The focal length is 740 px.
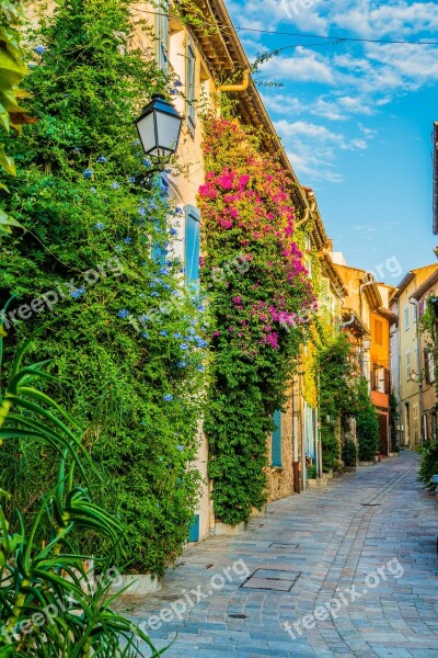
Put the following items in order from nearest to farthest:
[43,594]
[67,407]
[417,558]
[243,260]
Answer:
[43,594] → [67,407] → [417,558] → [243,260]

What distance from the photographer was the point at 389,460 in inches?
1420

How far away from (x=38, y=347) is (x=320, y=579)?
390 centimetres

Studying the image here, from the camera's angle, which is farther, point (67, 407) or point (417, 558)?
point (417, 558)

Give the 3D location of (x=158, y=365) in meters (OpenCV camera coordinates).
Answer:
(-0.56, 0.34, 6.75)

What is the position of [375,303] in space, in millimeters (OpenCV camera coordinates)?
(8858, -1461, 41844)

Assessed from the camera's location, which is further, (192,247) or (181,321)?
(192,247)

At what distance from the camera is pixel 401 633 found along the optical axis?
18.7ft

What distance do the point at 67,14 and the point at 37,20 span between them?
112cm

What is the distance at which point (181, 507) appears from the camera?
695 centimetres

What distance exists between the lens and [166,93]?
7254 millimetres

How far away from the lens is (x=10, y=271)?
6.02 m

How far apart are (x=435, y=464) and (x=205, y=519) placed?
6615 mm

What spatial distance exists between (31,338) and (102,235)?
448cm

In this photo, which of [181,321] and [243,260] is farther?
[243,260]

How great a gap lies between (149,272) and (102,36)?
2096 mm

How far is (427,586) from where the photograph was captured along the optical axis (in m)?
7.41

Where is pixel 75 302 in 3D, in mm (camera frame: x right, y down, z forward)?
(-1235, -230, 6320)

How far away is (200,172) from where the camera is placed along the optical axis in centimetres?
1128

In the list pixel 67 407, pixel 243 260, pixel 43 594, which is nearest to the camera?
pixel 43 594

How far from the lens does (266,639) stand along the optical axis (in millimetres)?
5418

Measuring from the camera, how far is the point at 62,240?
20.2ft

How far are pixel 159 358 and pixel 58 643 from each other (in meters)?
4.70
